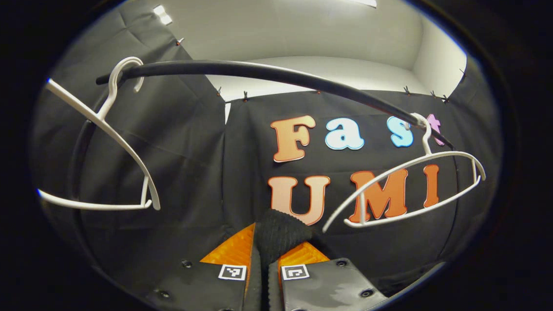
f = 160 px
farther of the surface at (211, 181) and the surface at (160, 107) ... the surface at (211, 181)
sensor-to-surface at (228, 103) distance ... 119.4 centimetres
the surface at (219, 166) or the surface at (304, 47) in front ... the surface at (219, 166)
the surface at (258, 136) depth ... 95.3 centimetres
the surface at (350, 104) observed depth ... 87.1 centimetres
